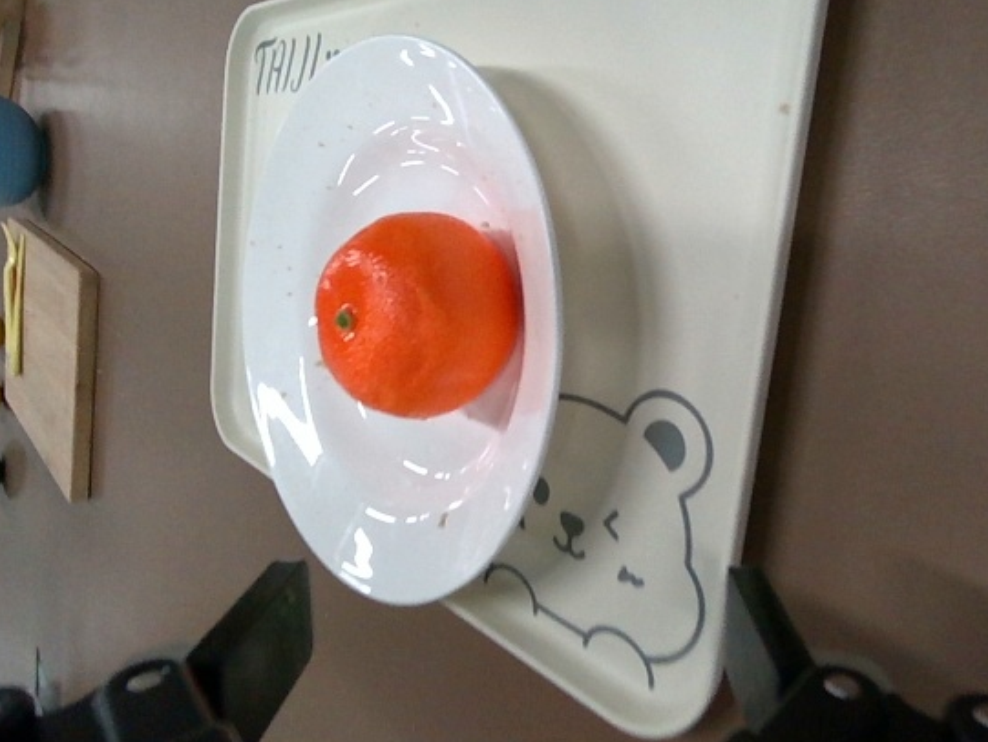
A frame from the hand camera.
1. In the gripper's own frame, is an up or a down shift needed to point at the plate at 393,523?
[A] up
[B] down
[B] down
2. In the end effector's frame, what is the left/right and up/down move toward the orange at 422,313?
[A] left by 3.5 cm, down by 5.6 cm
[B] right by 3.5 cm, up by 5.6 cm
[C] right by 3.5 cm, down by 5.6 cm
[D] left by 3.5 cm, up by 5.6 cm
[D] left by 3.5 cm, up by 5.6 cm
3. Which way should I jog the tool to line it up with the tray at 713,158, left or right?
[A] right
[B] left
[A] right
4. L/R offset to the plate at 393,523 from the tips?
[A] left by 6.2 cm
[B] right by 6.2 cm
[A] left by 6.2 cm
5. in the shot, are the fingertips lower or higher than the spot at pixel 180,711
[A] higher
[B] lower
[A] higher
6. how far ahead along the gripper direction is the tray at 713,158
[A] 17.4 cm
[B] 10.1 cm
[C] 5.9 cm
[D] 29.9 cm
[C] 5.9 cm
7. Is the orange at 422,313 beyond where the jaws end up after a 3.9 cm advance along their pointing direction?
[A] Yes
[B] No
[A] Yes
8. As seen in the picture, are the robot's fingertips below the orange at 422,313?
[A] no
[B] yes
[B] yes
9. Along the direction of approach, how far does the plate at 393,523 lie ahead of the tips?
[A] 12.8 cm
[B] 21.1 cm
[A] 12.8 cm
